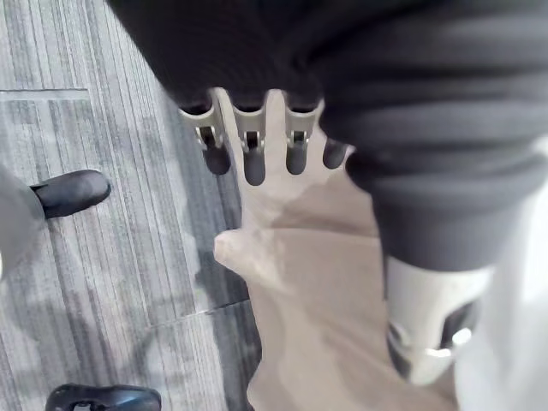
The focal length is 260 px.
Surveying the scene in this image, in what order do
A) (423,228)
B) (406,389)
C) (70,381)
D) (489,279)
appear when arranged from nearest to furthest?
(423,228), (489,279), (406,389), (70,381)

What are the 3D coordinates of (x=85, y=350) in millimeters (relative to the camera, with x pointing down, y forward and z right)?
(282, 529, -402)

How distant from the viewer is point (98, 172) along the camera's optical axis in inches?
20.99

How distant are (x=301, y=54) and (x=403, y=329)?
0.251 ft

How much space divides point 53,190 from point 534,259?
66.5 cm

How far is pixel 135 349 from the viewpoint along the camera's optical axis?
566 mm

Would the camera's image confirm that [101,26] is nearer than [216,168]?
No

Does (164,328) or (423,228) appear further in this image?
(164,328)

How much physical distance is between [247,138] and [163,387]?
0.660 meters

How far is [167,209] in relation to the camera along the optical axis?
1.955 ft

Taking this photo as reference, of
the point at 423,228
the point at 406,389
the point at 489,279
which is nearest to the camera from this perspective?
the point at 423,228

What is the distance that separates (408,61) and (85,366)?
0.727 meters

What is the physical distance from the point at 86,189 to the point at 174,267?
23.6 cm

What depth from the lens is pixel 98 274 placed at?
0.543m

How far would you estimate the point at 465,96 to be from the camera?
46 millimetres

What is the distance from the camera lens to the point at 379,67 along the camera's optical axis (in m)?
0.046

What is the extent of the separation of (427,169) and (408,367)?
0.064 meters

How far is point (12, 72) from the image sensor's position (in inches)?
19.27

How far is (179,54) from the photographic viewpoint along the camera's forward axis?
68 millimetres

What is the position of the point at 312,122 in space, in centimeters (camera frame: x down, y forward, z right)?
(-5.0, 14.4, 1.7)

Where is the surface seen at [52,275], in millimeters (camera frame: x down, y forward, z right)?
(123, 511, -452)

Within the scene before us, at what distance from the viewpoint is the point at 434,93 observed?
46 mm

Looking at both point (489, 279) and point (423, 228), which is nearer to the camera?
point (423, 228)
